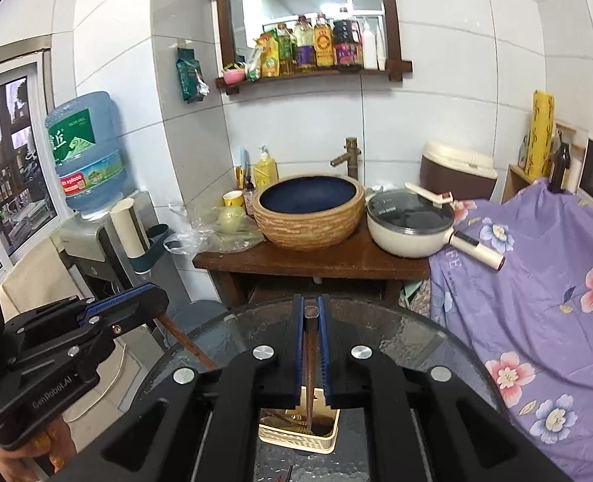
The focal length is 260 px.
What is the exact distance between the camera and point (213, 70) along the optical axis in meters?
0.889

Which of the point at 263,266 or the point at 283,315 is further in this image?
the point at 263,266

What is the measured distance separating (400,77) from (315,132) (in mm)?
423

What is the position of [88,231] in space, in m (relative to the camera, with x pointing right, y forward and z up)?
(-0.672, 0.631, 0.027)

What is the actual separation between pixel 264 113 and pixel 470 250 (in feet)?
3.073

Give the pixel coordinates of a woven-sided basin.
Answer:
(309, 211)

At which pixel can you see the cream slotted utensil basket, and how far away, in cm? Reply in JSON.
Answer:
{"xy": [297, 436], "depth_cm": 27.1}

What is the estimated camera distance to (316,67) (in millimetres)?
785

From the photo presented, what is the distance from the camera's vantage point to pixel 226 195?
110.4cm

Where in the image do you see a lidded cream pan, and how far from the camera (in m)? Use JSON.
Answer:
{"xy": [410, 224], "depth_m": 0.682}

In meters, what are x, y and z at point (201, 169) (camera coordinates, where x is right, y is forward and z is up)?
(-0.369, 0.928, 0.275)

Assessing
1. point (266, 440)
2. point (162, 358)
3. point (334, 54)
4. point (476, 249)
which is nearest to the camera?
point (266, 440)

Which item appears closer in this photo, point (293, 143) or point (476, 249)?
point (476, 249)

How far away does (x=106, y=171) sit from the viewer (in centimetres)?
65.6

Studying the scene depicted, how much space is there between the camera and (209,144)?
3.145 feet

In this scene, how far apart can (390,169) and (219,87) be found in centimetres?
82.2

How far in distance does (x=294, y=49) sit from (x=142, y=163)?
69.8 centimetres

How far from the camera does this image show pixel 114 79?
607mm

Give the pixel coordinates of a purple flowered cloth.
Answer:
(561, 299)

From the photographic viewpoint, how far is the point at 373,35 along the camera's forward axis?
0.672 metres

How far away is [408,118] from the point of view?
2.897 feet

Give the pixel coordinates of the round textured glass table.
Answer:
(414,341)
